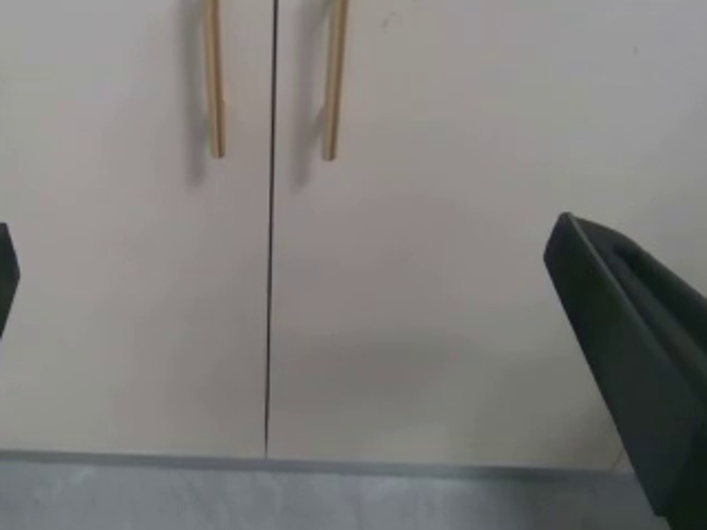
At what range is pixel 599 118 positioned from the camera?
52.4cm

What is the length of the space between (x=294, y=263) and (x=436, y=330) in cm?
15.3

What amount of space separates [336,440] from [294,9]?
495mm

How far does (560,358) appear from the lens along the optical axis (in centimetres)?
70.6

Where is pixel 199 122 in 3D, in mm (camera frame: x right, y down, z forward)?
(-110, -101, 499)

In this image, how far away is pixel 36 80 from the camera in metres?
0.466

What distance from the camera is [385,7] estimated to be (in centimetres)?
45.5

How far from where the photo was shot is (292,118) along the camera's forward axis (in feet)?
1.651

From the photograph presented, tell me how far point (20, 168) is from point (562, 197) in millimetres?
411

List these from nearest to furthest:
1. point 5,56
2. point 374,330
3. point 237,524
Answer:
point 5,56, point 374,330, point 237,524

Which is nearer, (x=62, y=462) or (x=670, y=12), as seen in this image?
(x=670, y=12)

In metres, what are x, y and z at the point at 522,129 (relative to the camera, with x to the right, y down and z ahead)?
(0.114, -0.094, 0.526)

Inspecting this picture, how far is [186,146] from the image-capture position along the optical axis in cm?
51.2

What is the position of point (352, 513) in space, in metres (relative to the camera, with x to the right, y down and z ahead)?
(-0.005, 0.311, 0.896)

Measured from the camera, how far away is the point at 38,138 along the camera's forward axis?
19.57 inches

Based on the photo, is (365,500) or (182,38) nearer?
(182,38)

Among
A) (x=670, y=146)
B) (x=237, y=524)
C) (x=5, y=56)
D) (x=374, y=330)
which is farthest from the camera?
(x=237, y=524)

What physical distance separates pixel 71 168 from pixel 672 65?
1.377 ft

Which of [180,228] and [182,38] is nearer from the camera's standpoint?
[182,38]

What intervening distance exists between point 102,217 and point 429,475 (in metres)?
0.579

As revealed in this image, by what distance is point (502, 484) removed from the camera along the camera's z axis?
0.941m

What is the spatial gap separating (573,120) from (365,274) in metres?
0.199

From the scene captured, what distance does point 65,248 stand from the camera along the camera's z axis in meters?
0.573
